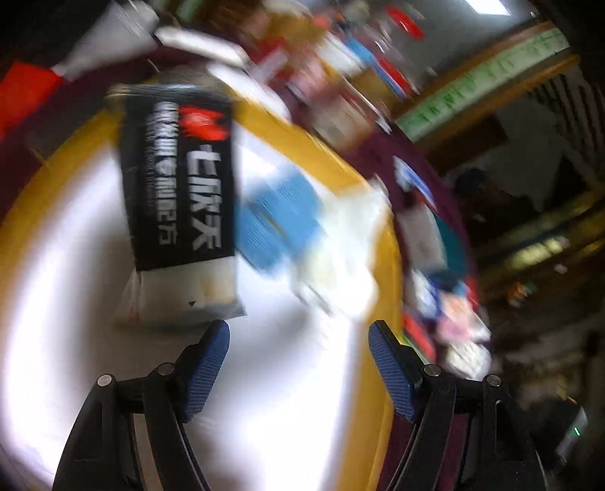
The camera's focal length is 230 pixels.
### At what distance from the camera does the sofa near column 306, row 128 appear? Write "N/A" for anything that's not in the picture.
N/A

